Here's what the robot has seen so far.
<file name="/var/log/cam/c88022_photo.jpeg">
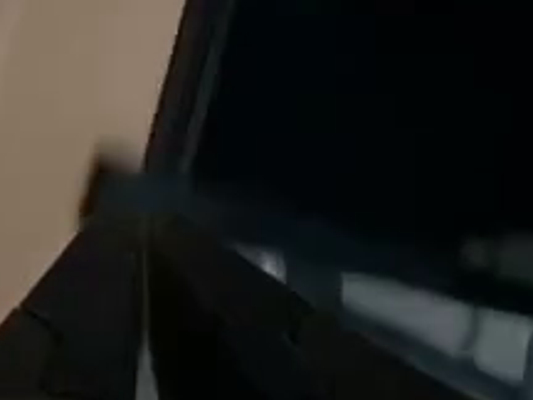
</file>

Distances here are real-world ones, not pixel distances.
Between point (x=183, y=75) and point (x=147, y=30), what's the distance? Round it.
2 cm
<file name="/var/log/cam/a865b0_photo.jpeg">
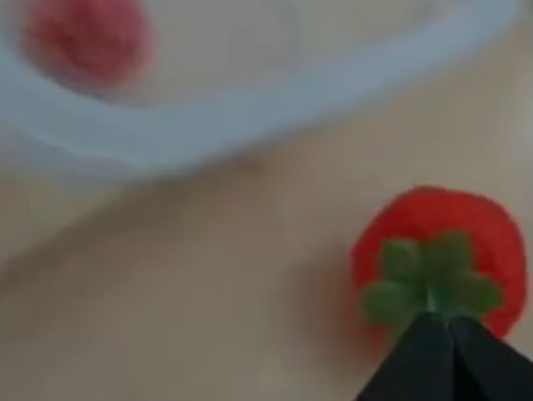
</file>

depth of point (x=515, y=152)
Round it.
21 cm
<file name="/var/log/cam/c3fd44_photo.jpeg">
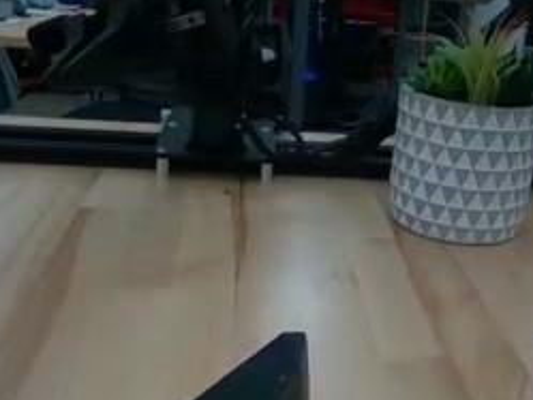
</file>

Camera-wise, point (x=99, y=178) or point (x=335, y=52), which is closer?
point (x=99, y=178)
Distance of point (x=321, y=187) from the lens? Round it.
74 cm
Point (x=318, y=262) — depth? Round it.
56 cm
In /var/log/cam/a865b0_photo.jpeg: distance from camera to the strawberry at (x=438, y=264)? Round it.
13 cm
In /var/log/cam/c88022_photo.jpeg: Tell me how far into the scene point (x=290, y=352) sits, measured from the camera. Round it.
7 cm
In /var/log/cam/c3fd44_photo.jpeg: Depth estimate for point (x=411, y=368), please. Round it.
42 cm
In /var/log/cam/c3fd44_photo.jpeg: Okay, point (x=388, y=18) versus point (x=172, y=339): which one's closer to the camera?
point (x=172, y=339)
